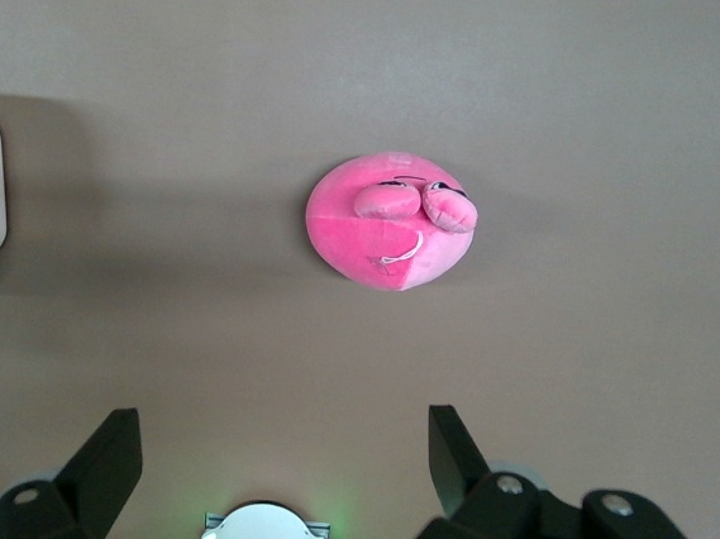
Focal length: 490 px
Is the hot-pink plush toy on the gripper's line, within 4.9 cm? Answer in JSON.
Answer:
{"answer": false}
